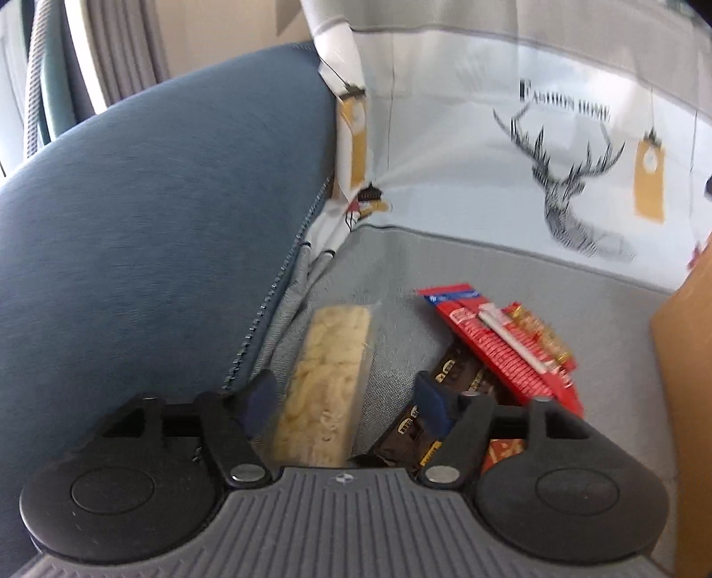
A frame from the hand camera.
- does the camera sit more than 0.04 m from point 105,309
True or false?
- True.
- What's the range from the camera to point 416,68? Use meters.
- 0.318 m.
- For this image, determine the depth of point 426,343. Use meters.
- 0.222 m.
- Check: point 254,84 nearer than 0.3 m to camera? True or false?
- True.
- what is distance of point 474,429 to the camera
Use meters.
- 0.078 m.
